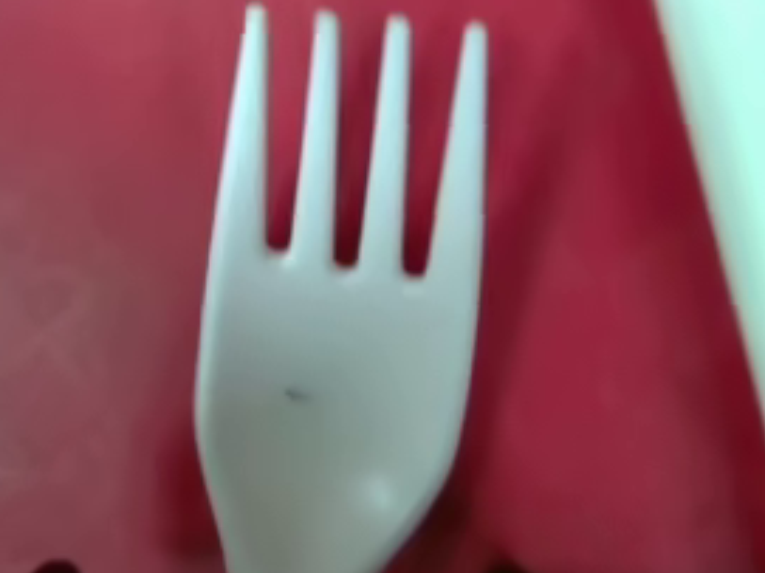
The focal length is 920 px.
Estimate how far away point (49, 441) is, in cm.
10.3
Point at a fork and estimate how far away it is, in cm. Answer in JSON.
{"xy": [337, 342], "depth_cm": 8.3}
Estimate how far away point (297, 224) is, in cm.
8.1
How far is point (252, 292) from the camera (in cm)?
8.3
